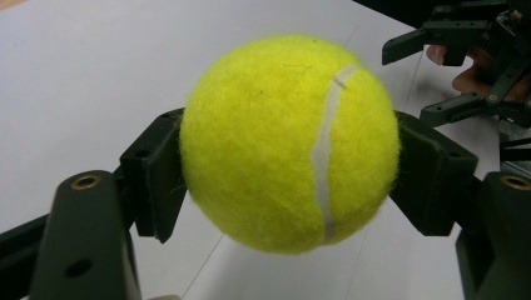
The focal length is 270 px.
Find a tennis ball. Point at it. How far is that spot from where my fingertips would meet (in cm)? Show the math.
Where the fingertips would meet: at (277, 138), depth ≈ 10.8 cm
Tennis ball: at (289, 146), depth ≈ 5.4 cm
Forward = object depth - fingertip depth = 5.4 - 10.8 = -5.4 cm
Right of the fingertips ≈ 0.0 cm
Down from the fingertips ≈ 0.4 cm
Total distance = sqrt(forward^2 + right^2 + down^2) = sqrt((-5.4)^2 + 0.0^2 + 0.4^2) = 5.4 cm
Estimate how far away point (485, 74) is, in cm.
27.7
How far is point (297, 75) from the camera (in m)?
0.056
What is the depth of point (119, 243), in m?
0.054
